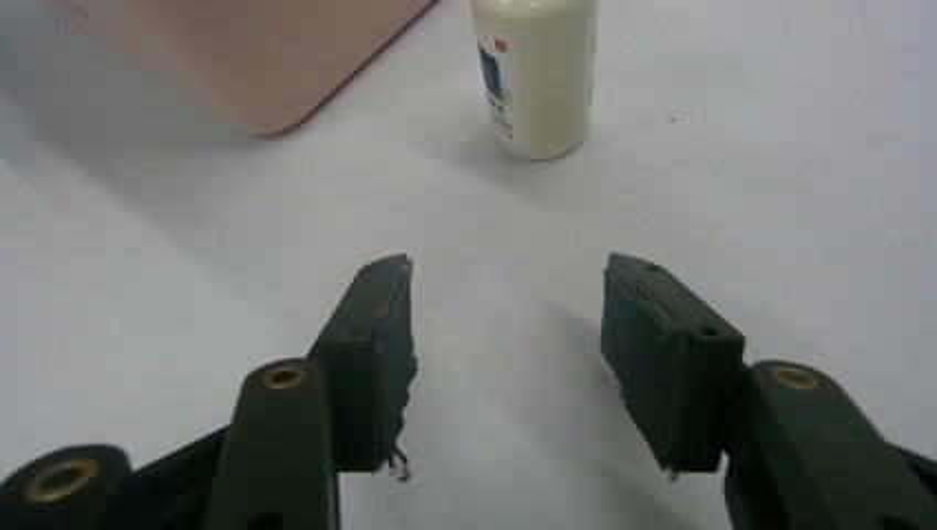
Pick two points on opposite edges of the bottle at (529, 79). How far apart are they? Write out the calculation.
True size ~ 3.0 cm
Edges: (485, 79), (593, 79)
Apparent size = 593 - 485 = 108 px
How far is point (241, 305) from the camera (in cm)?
14.7
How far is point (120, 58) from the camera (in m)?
0.222
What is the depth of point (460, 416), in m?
0.120
